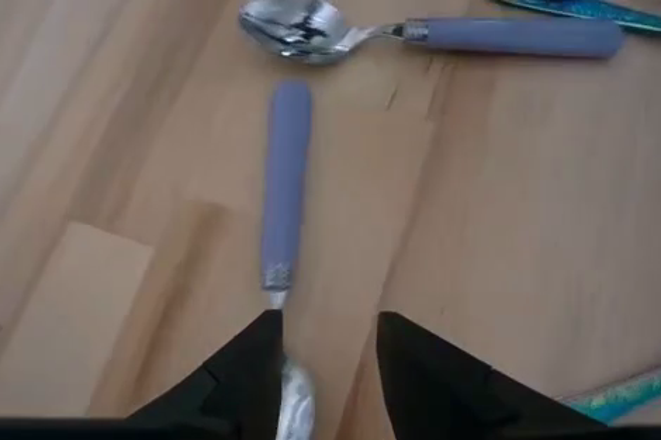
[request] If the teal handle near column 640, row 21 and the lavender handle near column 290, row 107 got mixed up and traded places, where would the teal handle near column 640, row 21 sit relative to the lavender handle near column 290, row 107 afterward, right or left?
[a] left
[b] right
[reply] [a]
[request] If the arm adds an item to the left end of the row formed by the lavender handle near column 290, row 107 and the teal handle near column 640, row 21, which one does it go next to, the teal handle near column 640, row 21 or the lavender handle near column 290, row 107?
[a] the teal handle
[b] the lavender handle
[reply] [b]
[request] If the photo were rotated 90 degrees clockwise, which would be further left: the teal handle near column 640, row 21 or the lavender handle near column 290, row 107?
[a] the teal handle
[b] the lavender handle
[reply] [b]
